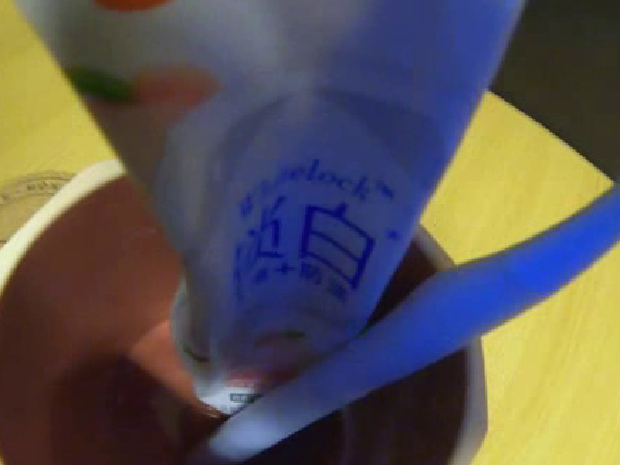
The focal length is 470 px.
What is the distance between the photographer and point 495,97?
291 mm

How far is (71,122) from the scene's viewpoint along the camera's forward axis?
217 mm

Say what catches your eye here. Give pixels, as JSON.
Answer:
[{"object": "blue toothbrush", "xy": [549, 248]}, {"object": "white toothpaste tube", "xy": [280, 57]}]

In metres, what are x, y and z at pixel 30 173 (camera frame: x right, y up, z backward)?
(-0.137, 0.038, -0.195)

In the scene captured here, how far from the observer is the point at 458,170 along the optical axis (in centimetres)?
24.3

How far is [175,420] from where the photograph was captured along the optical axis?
132mm

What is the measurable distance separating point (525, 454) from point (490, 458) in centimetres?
2.1

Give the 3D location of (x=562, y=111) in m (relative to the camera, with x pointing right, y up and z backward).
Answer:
(0.169, 0.094, -0.256)

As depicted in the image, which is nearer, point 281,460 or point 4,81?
point 281,460

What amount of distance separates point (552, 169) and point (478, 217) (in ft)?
0.292

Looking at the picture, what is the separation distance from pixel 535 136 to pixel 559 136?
0.069ft

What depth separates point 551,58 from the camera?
0.753 ft

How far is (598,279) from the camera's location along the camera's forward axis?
0.225 meters

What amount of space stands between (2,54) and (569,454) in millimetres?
437

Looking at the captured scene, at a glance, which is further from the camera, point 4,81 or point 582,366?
point 4,81

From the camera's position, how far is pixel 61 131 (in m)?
0.213

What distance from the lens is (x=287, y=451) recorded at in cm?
13.2
